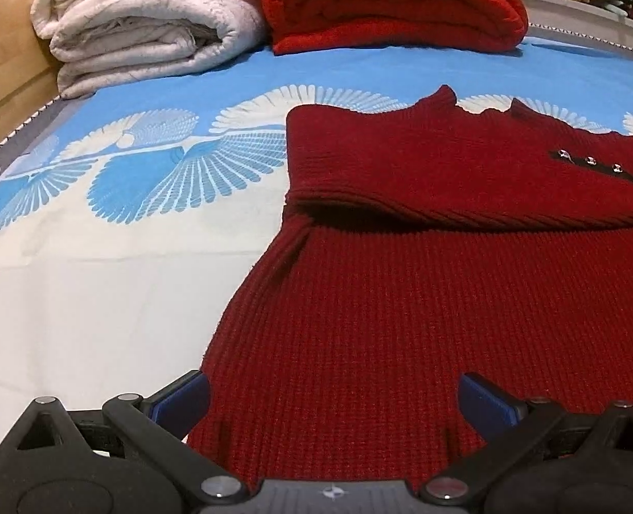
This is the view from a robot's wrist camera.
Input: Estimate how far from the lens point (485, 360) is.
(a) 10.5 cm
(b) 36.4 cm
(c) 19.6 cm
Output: c
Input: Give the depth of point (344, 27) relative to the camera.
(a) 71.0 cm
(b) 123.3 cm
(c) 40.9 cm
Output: a
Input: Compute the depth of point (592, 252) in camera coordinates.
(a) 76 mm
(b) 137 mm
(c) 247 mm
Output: c
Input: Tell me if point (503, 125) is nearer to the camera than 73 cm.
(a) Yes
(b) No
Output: a
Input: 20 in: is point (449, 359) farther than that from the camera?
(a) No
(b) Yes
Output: a
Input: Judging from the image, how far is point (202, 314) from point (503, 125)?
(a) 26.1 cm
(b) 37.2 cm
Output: b
